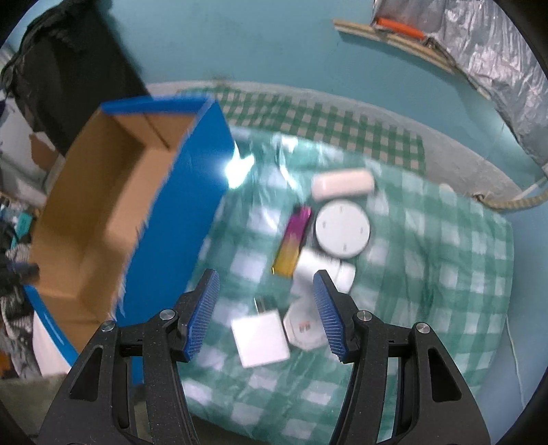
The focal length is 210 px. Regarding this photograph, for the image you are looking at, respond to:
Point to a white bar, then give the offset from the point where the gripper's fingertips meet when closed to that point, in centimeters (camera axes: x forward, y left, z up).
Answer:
(343, 182), offset (8.0, -8.1, 7.7)

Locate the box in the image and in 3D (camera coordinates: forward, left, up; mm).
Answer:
(191, 205), at (190, 69, 15)

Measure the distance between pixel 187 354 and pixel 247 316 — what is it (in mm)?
156

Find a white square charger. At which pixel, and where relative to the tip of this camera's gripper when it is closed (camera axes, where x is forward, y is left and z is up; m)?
(260, 337), offset (0.048, 0.005, -0.072)

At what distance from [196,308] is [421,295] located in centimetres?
24.3

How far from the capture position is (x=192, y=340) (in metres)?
0.070

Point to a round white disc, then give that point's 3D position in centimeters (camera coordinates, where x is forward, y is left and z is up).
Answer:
[343,228], at (20.0, -7.7, -0.7)

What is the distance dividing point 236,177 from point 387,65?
629 mm

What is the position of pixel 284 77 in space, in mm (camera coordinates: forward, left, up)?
(668, -73, 549)

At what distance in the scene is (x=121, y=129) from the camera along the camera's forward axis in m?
0.269

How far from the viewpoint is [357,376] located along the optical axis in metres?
0.047

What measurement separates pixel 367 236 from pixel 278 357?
14.6 centimetres

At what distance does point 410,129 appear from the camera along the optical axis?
2.013ft

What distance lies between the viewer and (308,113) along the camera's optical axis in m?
0.696

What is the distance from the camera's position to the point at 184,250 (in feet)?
0.656

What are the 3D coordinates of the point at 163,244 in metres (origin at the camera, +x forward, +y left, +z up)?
(0.161, 0.085, -0.019)

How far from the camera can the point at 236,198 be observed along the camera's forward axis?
25.6cm

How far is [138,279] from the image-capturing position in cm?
13.6

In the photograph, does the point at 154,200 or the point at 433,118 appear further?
the point at 433,118

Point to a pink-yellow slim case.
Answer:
(292, 244)

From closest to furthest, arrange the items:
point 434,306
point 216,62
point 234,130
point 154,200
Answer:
point 154,200 < point 434,306 < point 234,130 < point 216,62

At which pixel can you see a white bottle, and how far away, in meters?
[311,263], 0.191 meters

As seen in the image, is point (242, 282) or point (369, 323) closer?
point (369, 323)
